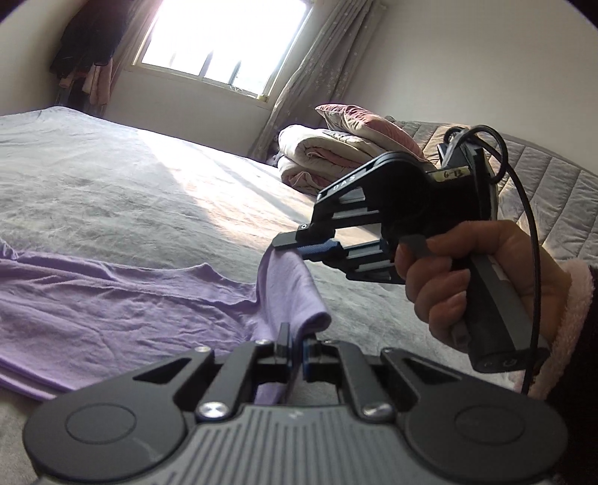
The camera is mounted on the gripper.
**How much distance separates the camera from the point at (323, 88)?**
90.0 inches

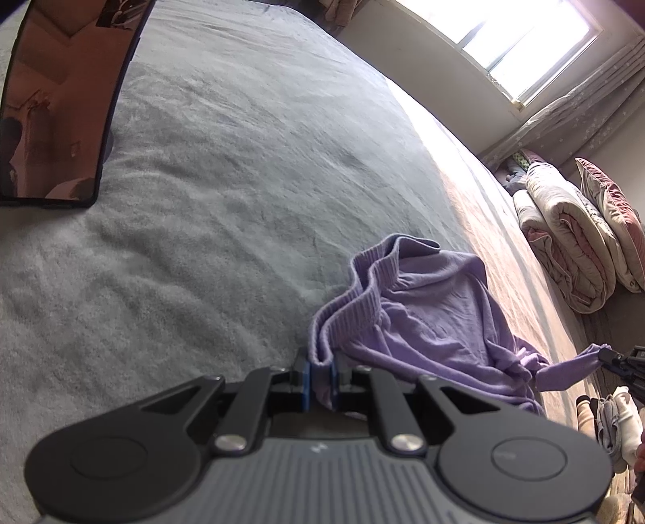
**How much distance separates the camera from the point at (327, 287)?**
8.1 inches

